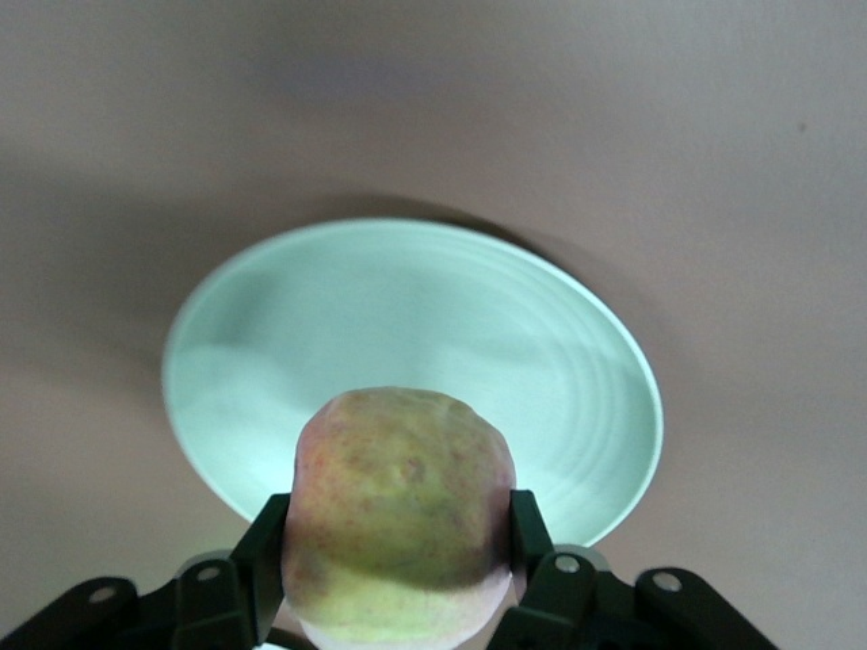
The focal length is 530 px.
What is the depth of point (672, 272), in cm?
20.7
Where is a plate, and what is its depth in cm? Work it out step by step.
Location: (327, 310)
Edge pixels: (164, 356), (658, 394)
Span in pixels = √((658 - 164)² + (394 - 356)²) = 495 px
True span ≈ 21.1 cm
Distance from the camera = focal length · true span / span in pixels = 530 · 21.1 / 495 = 22.6 cm
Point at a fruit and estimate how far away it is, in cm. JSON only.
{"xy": [396, 540], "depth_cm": 12.1}
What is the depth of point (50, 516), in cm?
35.9
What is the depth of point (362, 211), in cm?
20.7
